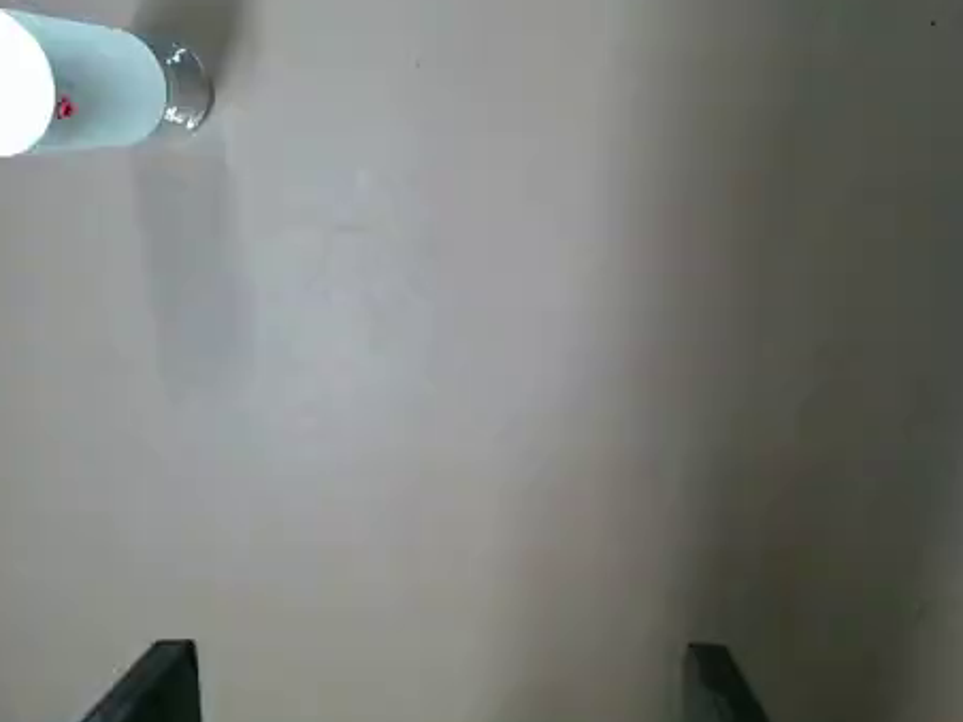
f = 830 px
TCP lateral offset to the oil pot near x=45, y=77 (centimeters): 17.7 to the left
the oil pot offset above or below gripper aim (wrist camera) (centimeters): 15.3 up
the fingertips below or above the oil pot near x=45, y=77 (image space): below
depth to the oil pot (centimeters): 33.4
